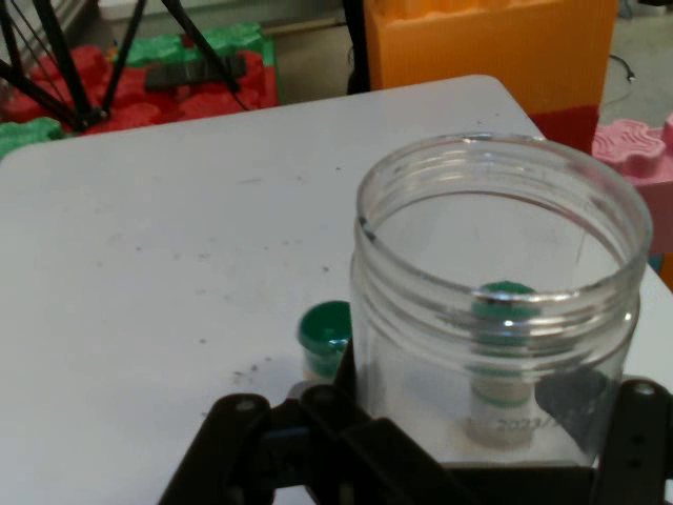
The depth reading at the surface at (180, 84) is 96.6 cm.
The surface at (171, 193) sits 63.7 cm from the camera.
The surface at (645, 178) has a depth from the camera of 98.1 cm.
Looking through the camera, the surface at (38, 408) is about 43.4 cm away.
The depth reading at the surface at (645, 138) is 99.6 cm.
